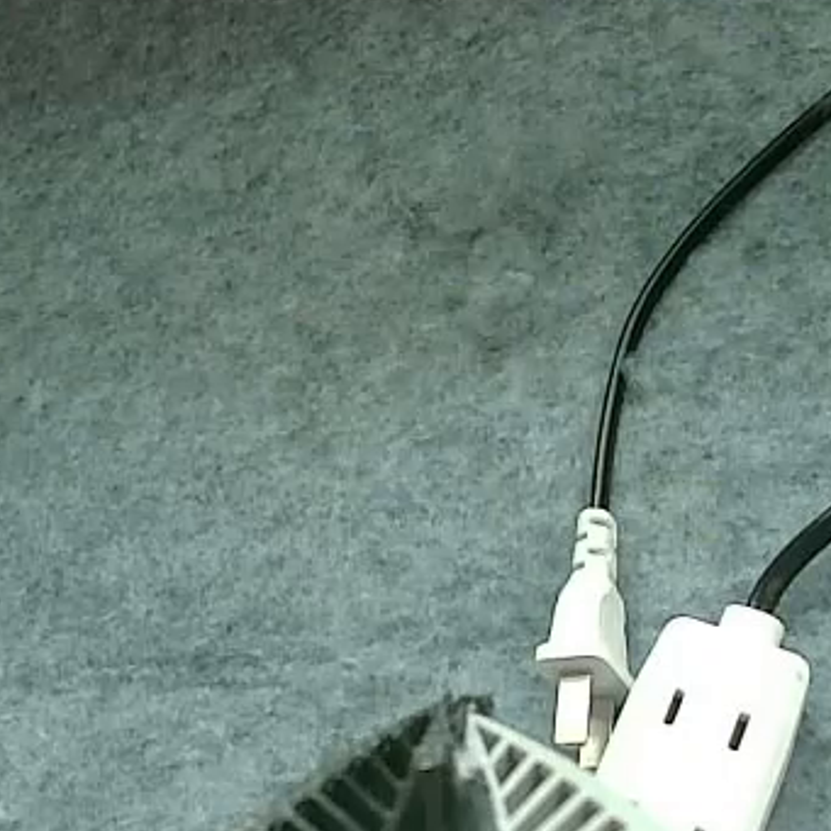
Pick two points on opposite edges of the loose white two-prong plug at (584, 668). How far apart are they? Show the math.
Actual span ≈ 4.1 cm
Edges: (572, 550), (593, 754)
Span in the image = √((593 − 572)² + (754 − 550)²) = 205 px
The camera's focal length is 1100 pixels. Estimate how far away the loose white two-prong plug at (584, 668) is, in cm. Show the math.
Distance = focal length × actual span / span in the image = 1100 × 4.1 / 205 = 22.0 cm
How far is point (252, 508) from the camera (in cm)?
25.9
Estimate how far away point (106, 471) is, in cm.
27.5
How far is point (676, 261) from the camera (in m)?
0.251
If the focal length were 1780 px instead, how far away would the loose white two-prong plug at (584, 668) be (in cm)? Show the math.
Distance = focal length × actual span / span in the image = 1780 × 4.1 / 205 = 35.6 cm
